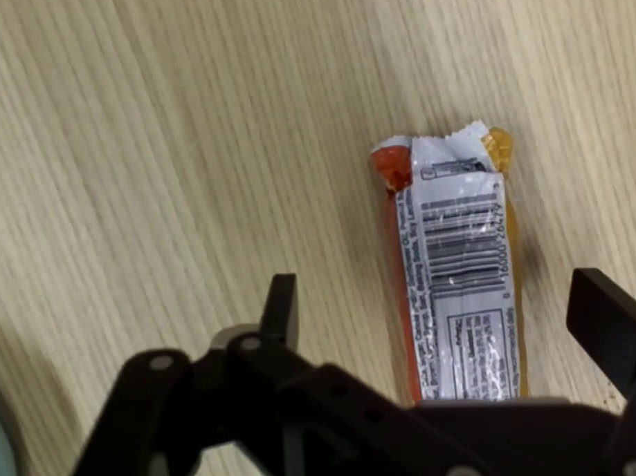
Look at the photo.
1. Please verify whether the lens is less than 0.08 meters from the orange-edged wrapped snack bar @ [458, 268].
No
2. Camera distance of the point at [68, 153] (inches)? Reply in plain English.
The distance from the camera to the point at [68, 153] is 7.7 inches.
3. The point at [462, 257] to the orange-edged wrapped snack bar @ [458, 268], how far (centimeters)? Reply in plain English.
The Euclidean distance from the point at [462, 257] to the orange-edged wrapped snack bar @ [458, 268] measures 0.4 centimeters.
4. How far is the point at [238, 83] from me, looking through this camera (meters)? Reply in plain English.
The point at [238, 83] has a depth from the camera of 0.184 meters.
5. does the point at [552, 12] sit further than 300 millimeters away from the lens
No
